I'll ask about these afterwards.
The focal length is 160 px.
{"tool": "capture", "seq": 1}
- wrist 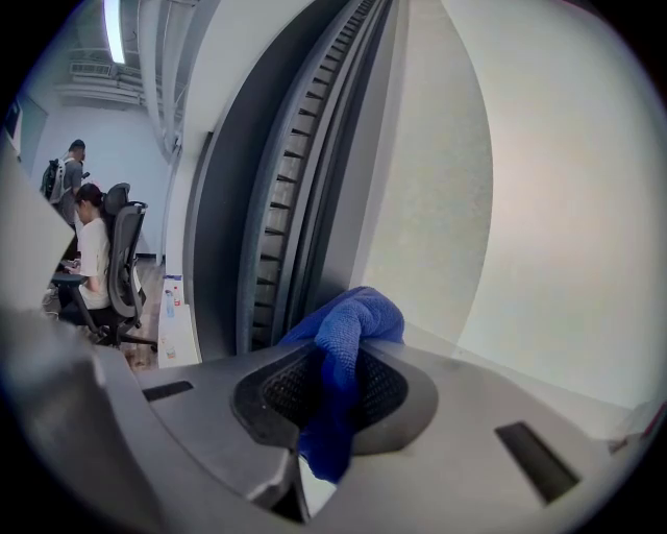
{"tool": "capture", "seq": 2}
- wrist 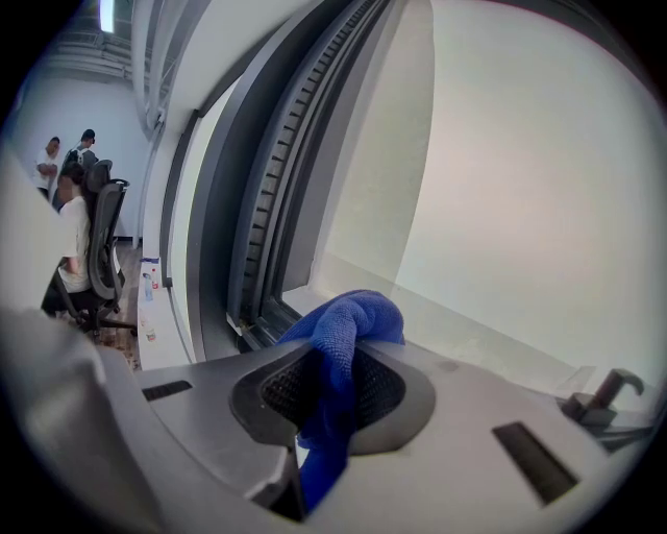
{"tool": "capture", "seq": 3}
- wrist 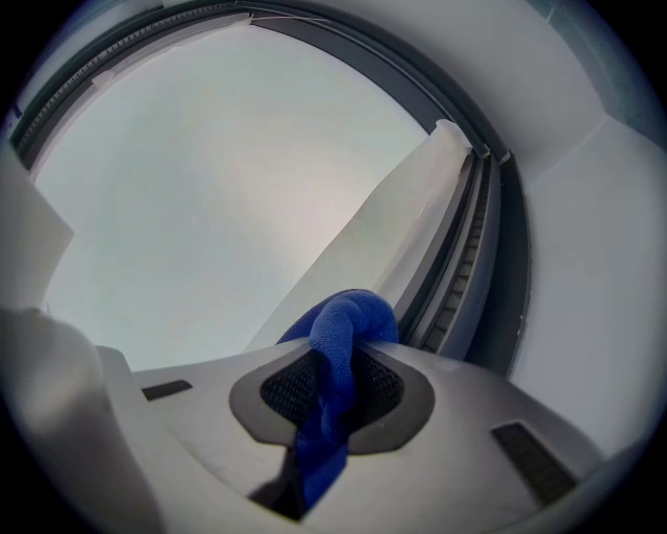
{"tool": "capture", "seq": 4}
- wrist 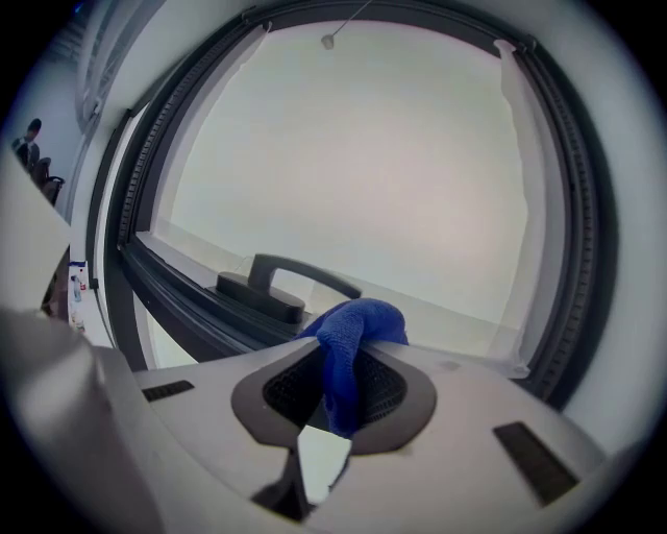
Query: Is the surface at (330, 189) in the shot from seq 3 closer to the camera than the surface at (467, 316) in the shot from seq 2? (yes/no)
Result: no
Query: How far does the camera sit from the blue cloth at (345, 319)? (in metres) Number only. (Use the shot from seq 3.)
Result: 0.094
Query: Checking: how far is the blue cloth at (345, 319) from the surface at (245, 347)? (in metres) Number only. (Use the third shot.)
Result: 0.088
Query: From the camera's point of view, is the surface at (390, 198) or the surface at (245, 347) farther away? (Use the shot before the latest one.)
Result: surface at (390, 198)
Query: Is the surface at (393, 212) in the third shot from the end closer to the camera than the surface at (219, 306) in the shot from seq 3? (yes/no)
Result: no
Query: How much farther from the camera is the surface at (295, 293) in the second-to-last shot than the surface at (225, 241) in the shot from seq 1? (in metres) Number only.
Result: 0.044
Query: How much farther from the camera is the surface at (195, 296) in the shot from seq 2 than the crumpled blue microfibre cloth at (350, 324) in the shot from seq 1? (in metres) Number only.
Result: 0.031
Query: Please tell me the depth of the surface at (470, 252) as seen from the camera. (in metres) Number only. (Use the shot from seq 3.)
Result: 0.112
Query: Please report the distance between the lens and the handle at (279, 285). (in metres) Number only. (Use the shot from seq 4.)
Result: 0.196
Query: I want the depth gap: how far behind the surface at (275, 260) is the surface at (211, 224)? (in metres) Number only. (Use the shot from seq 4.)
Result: 0.052
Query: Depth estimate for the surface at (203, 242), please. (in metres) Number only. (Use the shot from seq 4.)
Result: 0.218
